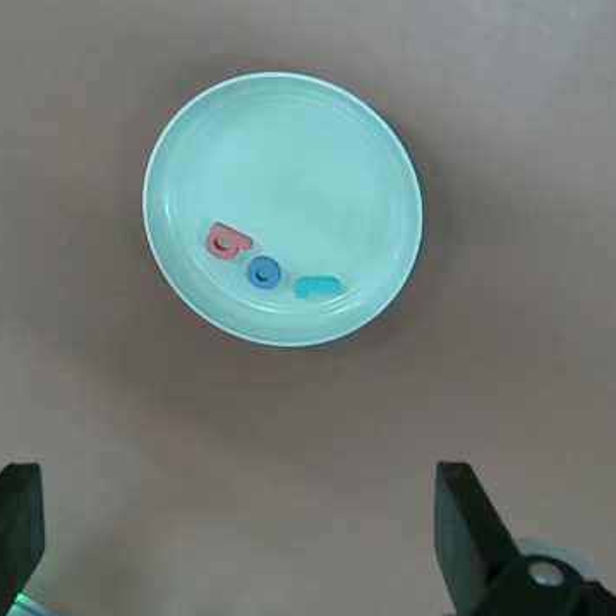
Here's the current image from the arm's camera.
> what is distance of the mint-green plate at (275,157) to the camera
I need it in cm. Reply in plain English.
The camera sees the mint-green plate at (275,157) at a depth of 47.3 cm.
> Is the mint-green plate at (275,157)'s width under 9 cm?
No
